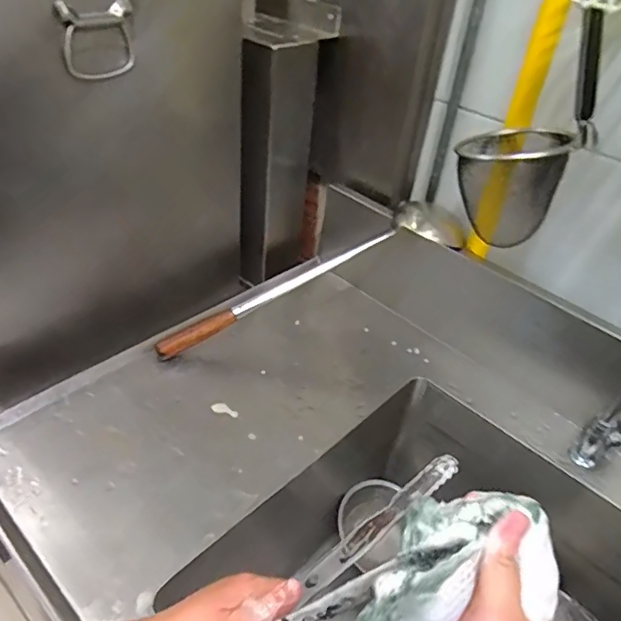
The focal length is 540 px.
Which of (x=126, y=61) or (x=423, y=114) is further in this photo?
(x=423, y=114)

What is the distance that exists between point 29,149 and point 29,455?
382mm

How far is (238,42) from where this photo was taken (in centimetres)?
77.2

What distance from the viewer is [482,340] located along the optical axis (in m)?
0.859

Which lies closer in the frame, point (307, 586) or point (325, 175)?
point (307, 586)

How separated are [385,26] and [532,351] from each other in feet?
1.767

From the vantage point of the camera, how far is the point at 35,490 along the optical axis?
64.2 cm

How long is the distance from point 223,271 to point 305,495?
0.456 m

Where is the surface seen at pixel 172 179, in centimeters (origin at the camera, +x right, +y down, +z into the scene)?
(-21.6, -20.5, 84.7)

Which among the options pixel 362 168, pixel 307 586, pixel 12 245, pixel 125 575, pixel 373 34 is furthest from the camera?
pixel 362 168

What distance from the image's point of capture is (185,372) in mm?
807

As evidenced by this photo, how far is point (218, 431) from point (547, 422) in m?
0.476

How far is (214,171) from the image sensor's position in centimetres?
88.4

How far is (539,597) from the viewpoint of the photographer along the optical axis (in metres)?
0.281

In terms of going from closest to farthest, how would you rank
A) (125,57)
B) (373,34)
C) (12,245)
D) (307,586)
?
(307,586), (125,57), (12,245), (373,34)

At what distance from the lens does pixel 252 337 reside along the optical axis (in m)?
0.892

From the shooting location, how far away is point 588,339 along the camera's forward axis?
2.527 ft

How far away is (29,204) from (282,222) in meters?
0.445

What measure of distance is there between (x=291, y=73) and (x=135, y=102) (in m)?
0.262

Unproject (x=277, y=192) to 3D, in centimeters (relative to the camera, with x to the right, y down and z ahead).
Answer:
(-6.0, -21.5, 98.5)

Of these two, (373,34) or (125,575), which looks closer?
(125,575)

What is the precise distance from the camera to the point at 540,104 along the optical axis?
0.743 metres

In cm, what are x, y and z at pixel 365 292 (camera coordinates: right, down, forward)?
(10.2, -3.4, 99.7)
